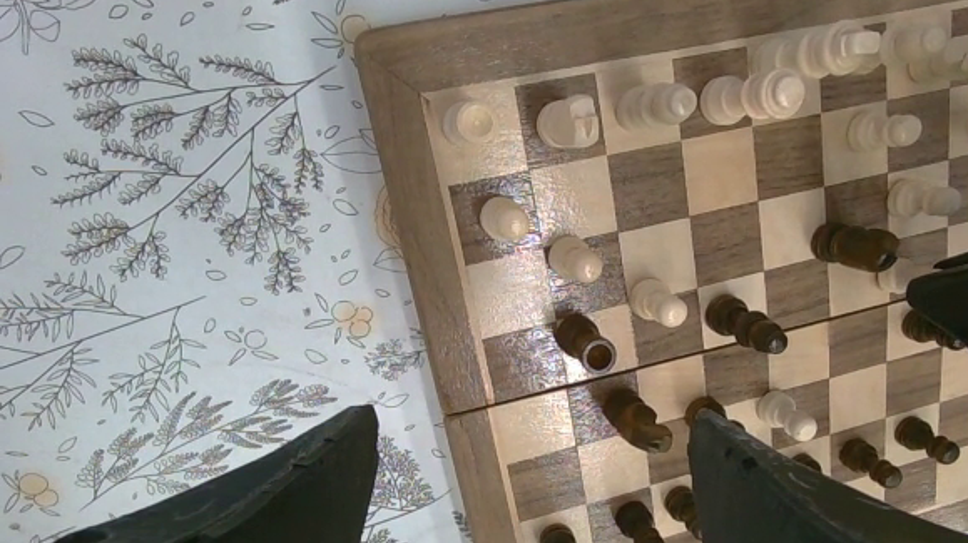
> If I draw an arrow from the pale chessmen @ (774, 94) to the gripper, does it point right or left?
Left.
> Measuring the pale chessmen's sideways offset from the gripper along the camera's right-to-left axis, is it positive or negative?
Negative.
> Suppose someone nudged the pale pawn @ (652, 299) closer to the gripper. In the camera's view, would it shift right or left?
Left.
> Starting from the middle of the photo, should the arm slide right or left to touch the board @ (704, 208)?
Right.
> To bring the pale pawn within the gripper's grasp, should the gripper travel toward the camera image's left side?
No.
